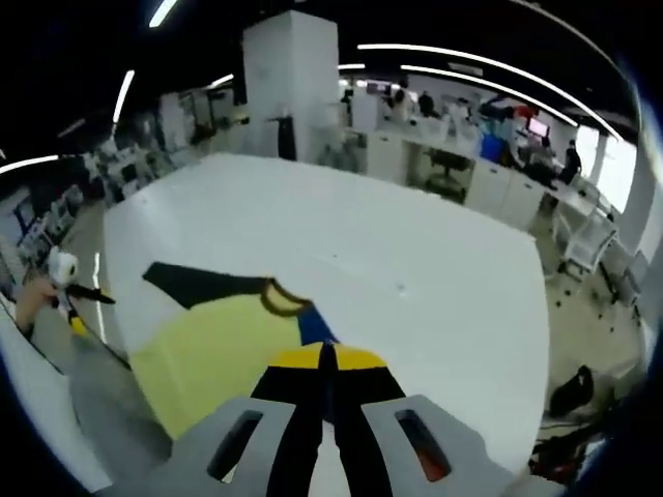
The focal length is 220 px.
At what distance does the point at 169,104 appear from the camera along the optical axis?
3.442m

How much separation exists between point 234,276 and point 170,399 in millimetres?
363

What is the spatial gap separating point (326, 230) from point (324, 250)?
0.322ft

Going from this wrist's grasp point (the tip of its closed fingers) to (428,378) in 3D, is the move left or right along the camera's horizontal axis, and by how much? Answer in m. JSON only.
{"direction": "right", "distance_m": 0.179}

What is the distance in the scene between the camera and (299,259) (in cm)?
60.6

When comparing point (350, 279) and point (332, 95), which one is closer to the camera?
point (350, 279)

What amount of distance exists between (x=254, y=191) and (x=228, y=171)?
0.470m

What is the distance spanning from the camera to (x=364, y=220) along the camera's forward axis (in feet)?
2.465

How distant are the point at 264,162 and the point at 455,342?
1411 mm

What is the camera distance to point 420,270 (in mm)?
558

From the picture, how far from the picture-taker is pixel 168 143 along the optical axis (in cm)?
395.4

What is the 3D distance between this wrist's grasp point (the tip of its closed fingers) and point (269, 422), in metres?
0.087

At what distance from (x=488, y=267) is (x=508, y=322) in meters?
0.203

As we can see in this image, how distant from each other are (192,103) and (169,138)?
3.571 ft

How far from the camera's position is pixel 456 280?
0.524 metres

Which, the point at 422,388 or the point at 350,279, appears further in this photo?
the point at 350,279

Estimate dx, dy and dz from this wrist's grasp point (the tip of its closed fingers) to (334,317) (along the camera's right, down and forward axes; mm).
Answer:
(1, 94, 332)

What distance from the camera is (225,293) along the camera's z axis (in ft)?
1.661

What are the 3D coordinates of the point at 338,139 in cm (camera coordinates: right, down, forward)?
(14.6, -161.7, 297.7)

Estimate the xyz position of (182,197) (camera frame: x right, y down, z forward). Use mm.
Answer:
(-805, -284, 1004)

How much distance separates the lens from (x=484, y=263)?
1.854 feet

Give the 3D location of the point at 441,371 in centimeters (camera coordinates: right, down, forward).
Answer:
(22.3, 24.2, 34.2)

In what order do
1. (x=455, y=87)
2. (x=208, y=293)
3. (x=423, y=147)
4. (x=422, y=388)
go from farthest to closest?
1. (x=455, y=87)
2. (x=423, y=147)
3. (x=208, y=293)
4. (x=422, y=388)

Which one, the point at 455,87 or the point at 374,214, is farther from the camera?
the point at 455,87

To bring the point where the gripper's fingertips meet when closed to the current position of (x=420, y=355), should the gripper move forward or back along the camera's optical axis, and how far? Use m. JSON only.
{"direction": "forward", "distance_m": 0.248}

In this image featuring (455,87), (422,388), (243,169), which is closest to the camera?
(422,388)

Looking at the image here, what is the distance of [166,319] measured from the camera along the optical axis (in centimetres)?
43.3
